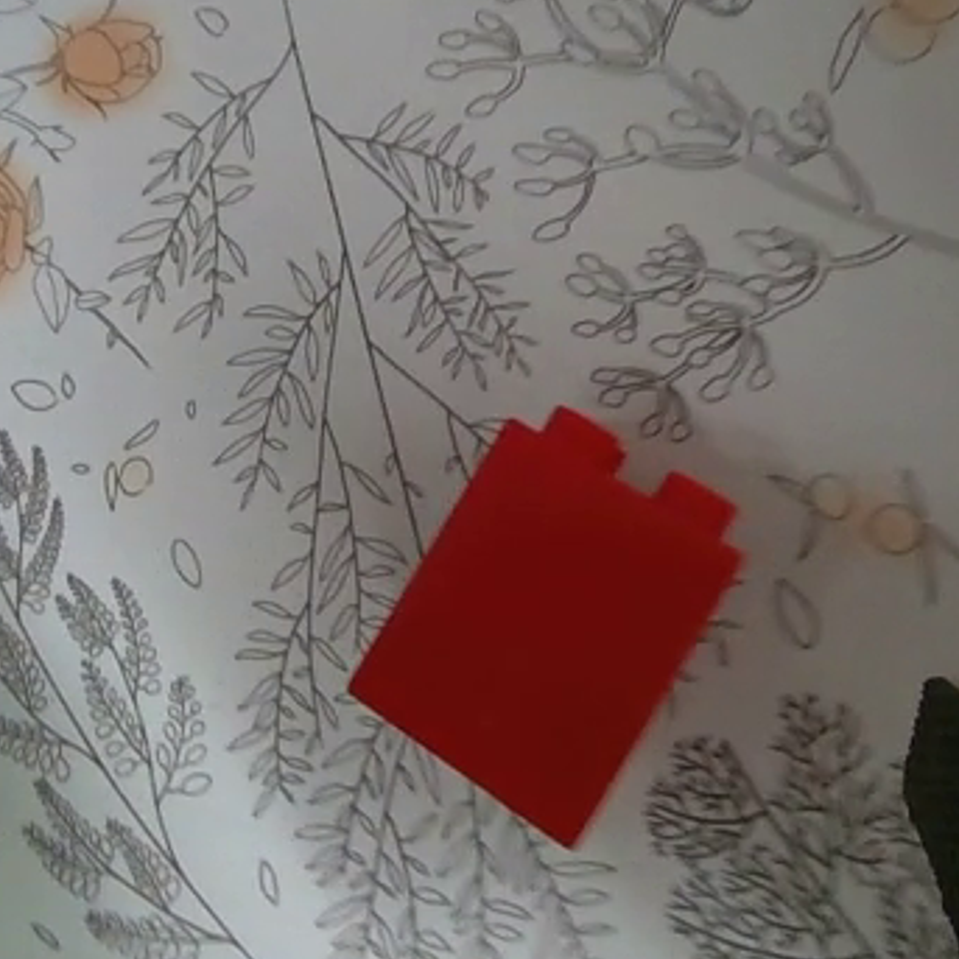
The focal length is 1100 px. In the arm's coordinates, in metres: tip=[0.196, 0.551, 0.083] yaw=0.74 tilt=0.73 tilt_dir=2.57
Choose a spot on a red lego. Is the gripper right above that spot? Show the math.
Red lego: pixel (552, 616)
Going straight down, the gripper lands at: (491, 709)
Error right in the image ~ 0.007 m
Error up in the image ~ 0.010 m
Image right, in the arm's axes = (cos(yaw), sin(yaw)) = (cos(0.74), sin(0.74)) = (0.738, 0.674)
Image up, in the arm's axes = (-sin(yaw), cos(yaw)) = (-0.674, 0.738)
Move = error right * image right + error up * image up = 0.007 * (0.738, 0.674) + 0.010 * (-0.674, 0.738) = (-0.002, 0.012) m
Target = tip + move = (0.196, 0.551) + (-0.002, 0.012) = (0.194, 0.563) m
Distance to move = sqrt((-0.002)**2 + 0.012**2) = 0.012 m
Lined up (within 0.02 m)? 0.012 < 0.02, so yes
